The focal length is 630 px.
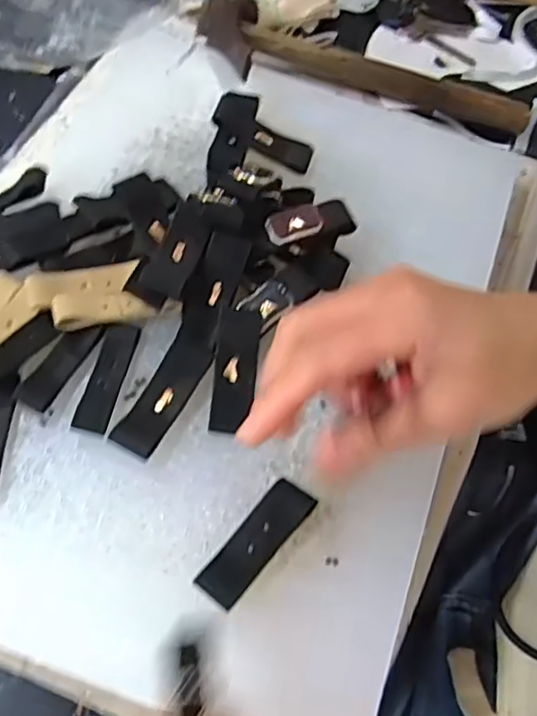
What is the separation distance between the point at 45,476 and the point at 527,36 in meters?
0.499

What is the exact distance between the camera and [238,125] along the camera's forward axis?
1.217 ft

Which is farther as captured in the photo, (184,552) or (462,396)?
(184,552)

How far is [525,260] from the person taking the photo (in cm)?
39.5

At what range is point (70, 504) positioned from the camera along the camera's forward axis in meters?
0.285

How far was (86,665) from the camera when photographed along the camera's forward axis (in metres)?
0.253

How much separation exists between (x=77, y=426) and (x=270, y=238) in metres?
0.135

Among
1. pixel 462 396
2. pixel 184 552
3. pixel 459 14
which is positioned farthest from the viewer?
pixel 459 14

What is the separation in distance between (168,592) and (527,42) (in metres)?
0.497

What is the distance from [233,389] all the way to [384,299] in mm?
103

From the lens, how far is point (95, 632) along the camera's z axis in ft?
0.852

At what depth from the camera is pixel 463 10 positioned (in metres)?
0.529

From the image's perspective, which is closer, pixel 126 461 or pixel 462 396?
pixel 462 396

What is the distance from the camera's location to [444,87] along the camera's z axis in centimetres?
45.0

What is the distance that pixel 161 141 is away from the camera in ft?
1.258

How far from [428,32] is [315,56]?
144mm

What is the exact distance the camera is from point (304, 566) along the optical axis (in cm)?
27.8

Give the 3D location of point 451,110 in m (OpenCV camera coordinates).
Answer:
(0.131, -0.174, 0.455)

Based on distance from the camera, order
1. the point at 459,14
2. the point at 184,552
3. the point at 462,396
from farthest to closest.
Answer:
the point at 459,14, the point at 184,552, the point at 462,396

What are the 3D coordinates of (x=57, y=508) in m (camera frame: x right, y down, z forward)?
(-0.094, 0.068, 0.284)

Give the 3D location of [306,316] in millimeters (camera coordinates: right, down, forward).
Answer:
(15, -16, 249)

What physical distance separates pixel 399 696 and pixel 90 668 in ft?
0.786
